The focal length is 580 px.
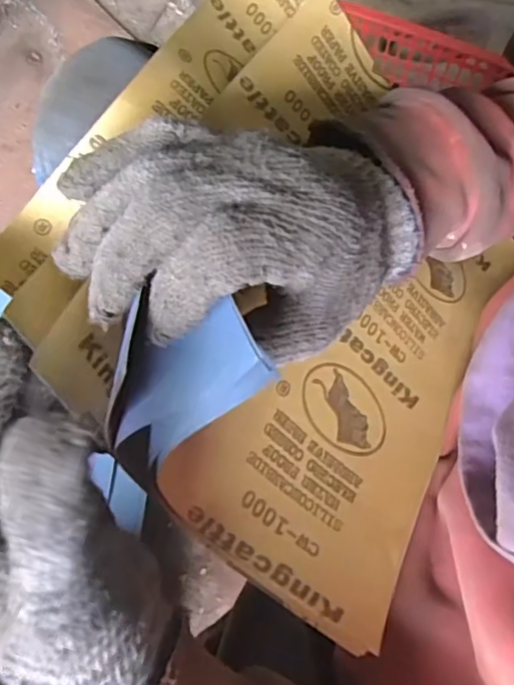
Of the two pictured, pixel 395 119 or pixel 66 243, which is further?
pixel 395 119

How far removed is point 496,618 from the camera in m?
0.259

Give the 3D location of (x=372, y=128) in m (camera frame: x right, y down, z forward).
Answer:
(0.058, -0.111, 0.296)

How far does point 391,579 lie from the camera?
0.316 m

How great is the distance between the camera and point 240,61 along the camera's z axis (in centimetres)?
33.3

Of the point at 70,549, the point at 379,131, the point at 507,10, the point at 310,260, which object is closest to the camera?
the point at 70,549

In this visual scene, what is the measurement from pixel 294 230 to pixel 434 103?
0.481 feet

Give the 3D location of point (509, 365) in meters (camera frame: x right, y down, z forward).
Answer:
(0.122, 0.009, 0.300)

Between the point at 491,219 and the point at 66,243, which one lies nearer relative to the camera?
the point at 66,243

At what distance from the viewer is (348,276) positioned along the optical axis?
24.6 cm

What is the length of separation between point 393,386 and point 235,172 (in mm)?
186

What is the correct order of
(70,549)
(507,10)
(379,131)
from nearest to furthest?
(70,549)
(379,131)
(507,10)

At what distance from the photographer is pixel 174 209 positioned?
210 millimetres

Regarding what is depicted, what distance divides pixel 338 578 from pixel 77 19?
94.5cm

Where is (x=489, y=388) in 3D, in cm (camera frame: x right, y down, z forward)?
(11.4, 2.1, 30.4)

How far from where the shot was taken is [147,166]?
226mm

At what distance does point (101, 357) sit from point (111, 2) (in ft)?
2.958

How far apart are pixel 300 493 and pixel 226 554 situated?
0.051m

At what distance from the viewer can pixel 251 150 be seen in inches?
9.19

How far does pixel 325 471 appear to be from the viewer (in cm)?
32.8

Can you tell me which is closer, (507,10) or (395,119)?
(395,119)

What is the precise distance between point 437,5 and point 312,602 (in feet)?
3.122

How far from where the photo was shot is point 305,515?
31.6 cm
